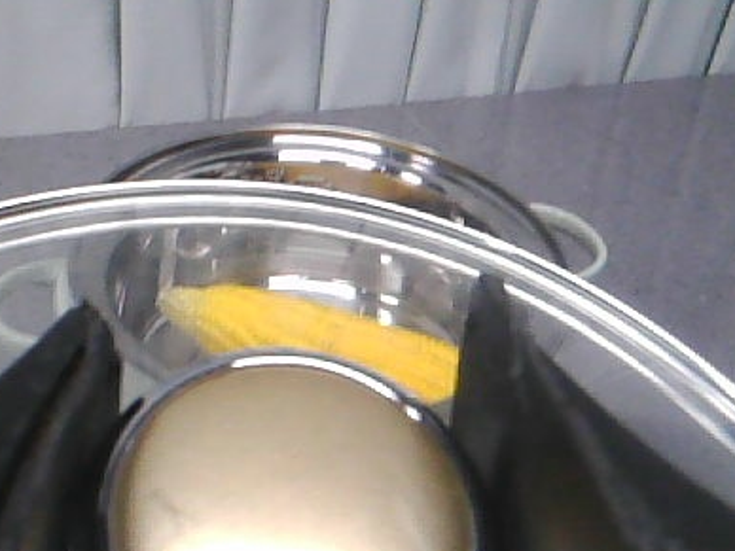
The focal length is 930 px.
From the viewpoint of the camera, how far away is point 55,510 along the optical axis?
0.302 feet

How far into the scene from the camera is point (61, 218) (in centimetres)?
19.5

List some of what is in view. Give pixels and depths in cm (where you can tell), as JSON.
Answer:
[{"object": "yellow corn", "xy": [305, 328]}, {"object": "pot", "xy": [324, 150], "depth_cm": 52.8}]

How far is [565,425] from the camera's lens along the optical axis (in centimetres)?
9.5

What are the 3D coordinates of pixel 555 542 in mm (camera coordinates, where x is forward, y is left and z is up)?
(92, -17, -25)

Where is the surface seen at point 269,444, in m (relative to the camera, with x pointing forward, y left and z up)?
(0.101, 0.010, -0.018)

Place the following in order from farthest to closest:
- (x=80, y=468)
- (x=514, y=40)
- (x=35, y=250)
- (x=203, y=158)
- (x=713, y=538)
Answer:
(x=514, y=40) → (x=203, y=158) → (x=35, y=250) → (x=80, y=468) → (x=713, y=538)

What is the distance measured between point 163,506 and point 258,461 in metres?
0.011

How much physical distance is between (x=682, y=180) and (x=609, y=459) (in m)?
0.797

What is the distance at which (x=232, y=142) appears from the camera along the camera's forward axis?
1.676 feet

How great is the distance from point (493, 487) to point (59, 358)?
0.050 m

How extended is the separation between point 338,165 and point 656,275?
29.4cm

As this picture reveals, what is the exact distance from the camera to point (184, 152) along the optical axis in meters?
0.495

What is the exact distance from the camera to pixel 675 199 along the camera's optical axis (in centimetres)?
80.5

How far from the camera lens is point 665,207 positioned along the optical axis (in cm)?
79.4

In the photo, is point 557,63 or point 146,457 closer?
point 146,457

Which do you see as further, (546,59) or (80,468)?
(546,59)

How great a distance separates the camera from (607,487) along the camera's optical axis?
0.280 ft
